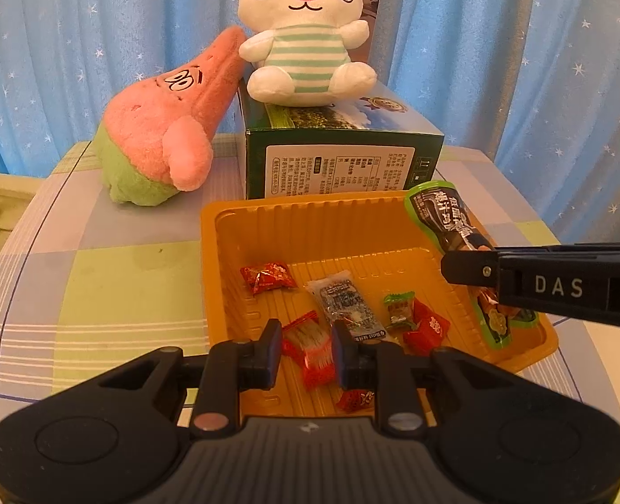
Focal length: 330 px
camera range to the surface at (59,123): 67.7 cm
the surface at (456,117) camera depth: 62.0 cm
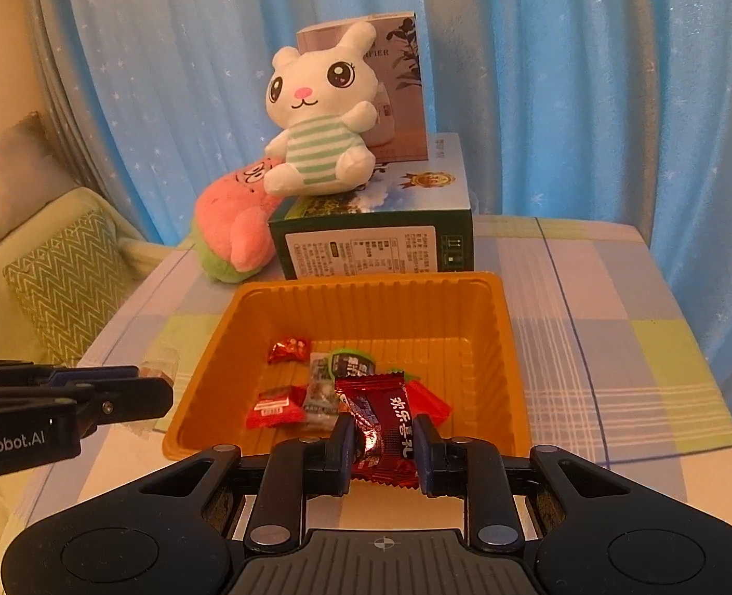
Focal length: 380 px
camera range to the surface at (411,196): 37.8 cm
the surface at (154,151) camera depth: 103.0 cm
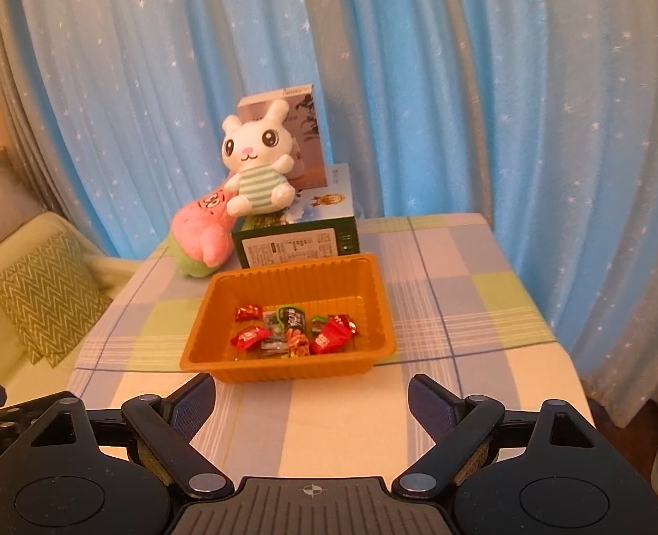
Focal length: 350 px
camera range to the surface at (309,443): 39.2 cm
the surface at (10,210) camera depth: 104.2 cm
